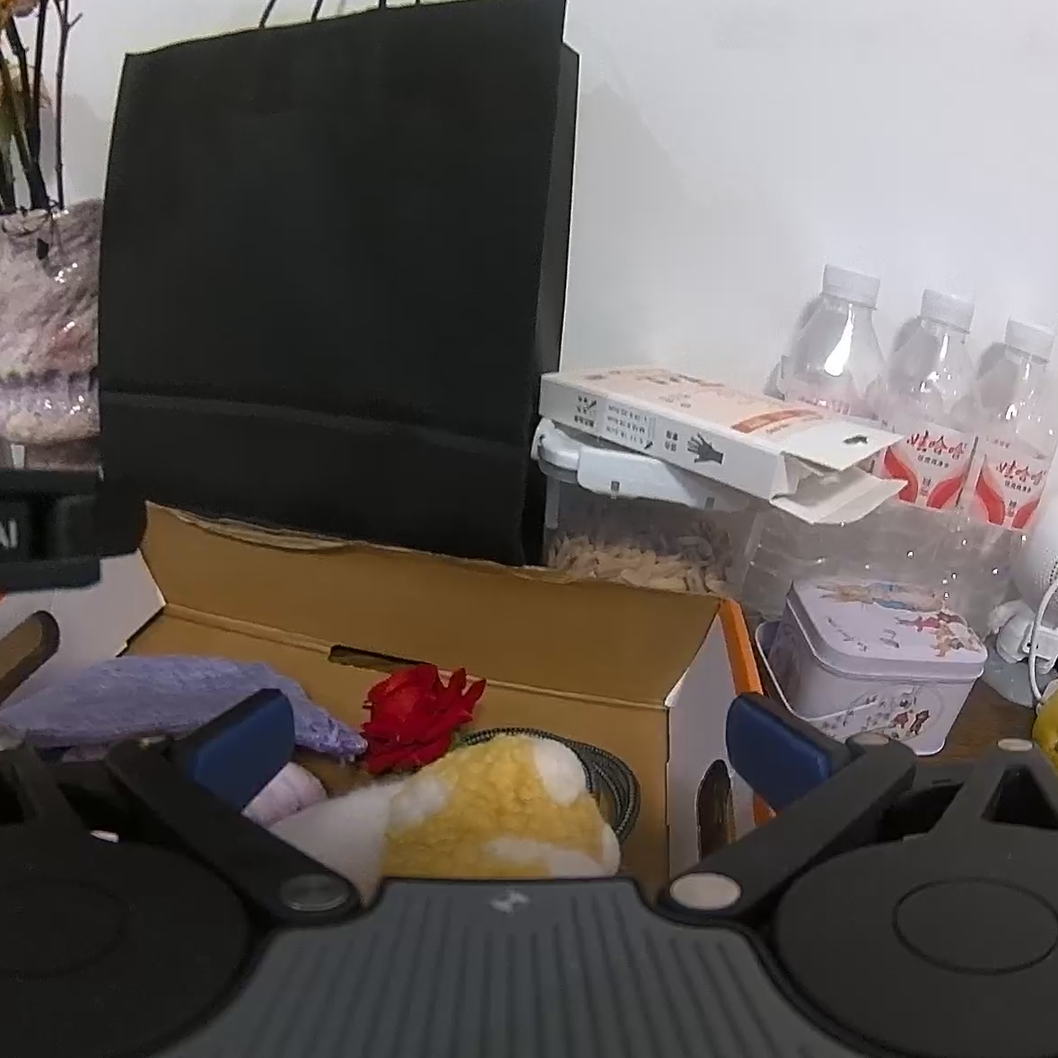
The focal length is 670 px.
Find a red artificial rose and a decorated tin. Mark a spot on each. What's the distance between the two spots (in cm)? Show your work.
Red artificial rose: pixel (422, 713), depth ≈ 26.0 cm
Decorated tin: pixel (879, 655), depth ≈ 27.4 cm
Difference across the image ≈ 20.8 cm
Depth difference = 27.4 − 26.0 = 1.4 cm
Distance = √(difference across the image² + depth difference²) = √(20.8² + 1.4²) = 20.8 cm
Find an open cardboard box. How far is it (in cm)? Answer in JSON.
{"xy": [502, 655], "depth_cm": 32.6}
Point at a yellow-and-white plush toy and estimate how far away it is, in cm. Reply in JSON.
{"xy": [502, 817], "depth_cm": 15.2}
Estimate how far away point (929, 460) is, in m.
0.32
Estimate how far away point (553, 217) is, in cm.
26.0
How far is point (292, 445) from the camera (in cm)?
31.6
